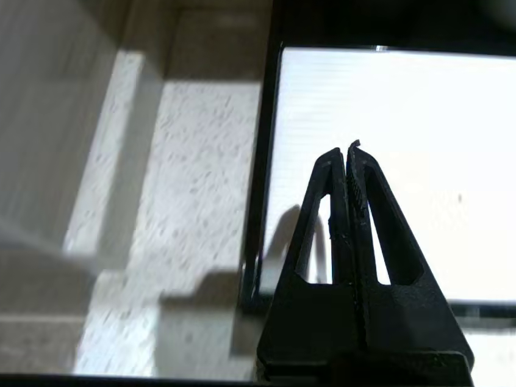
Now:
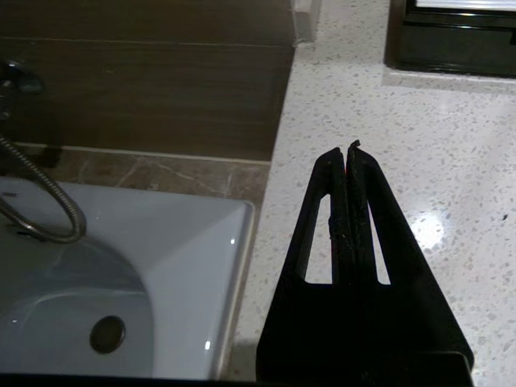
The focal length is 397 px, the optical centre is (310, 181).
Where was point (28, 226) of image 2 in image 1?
out of view
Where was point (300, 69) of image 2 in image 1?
[97, 328]
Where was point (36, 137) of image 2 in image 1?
out of view
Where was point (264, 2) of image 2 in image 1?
[1, 254]
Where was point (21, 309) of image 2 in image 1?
out of view
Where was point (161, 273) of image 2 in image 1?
out of view
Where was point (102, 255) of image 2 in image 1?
out of view
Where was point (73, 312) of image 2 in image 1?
out of view
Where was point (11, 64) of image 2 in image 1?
out of view
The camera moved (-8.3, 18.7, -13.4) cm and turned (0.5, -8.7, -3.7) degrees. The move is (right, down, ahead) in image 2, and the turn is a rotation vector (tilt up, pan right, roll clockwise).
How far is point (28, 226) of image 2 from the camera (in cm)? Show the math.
In image 1: out of view, so can't triangulate
Estimated depth ≈ 58.2 cm
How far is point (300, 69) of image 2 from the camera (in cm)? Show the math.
In image 1: (97, 328)
Lens distortion: small
Corrected for the turn = (97, 328) rotated by (-0.5, 8.7, 3.7) degrees = (160, 311)
Disparity in y = 311 − 69 = 242 px
Pixels from centre = 311 − 181 = 130 px
Depth = (focal length × move down − pixels from centre × move ahead) / disparity = (397 × 18.7 − 130 × (-13.4)) / 242 = (7423.9 − (-1742)) / 242 = 9165.9 / 242 = 37.9 cm
